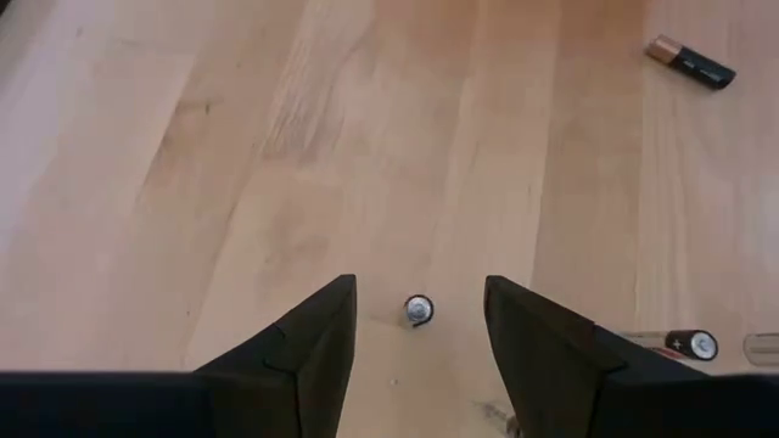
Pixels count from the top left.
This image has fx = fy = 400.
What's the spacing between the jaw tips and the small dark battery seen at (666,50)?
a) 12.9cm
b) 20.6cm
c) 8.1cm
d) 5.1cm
b) 20.6cm
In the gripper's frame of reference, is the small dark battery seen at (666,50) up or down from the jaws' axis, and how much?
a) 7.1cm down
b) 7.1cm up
b) 7.1cm up
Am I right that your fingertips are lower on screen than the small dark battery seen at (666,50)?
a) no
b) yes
b) yes
